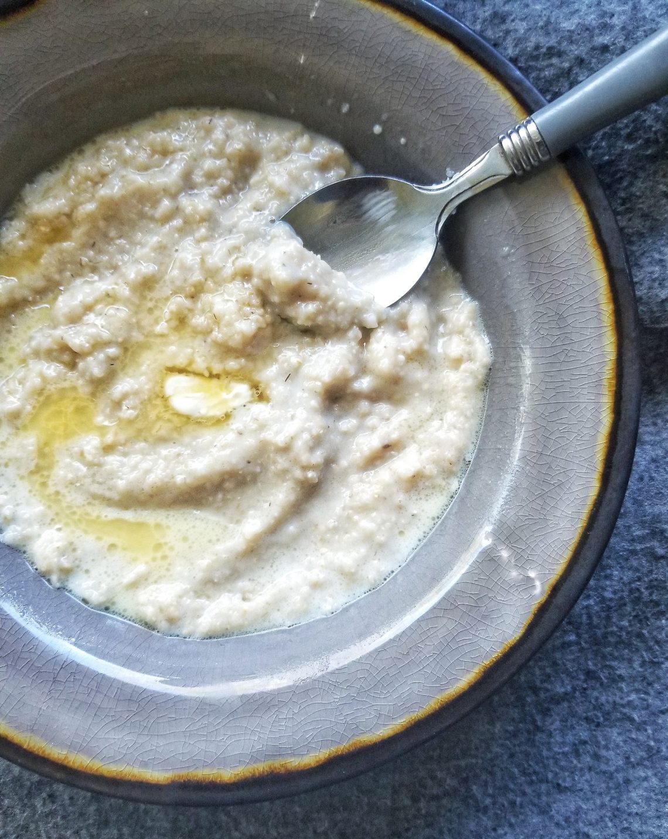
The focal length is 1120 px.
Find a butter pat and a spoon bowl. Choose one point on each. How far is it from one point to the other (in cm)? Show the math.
Butter pat: pixel (205, 394), depth ≈ 36.1 cm
Spoon bowl: pixel (372, 230), depth ≈ 35.9 cm
Offset across the image ≈ 7.5 cm
Depth offset = 36.1 - 35.9 = 0.2 cm
Total distance = sqrt(offset across the image^2 + depth offset^2) = sqrt(7.5^2 + 0.2^2) = 7.5 cm
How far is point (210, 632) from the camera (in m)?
0.35
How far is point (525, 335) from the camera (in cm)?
34.1
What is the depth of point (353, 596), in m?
0.35
